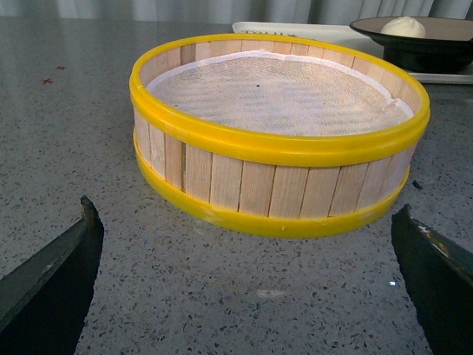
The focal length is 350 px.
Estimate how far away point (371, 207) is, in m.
0.211
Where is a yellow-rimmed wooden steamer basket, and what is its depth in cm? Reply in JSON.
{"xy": [259, 183], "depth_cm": 18.7}
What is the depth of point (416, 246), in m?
0.089
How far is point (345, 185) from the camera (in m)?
0.191
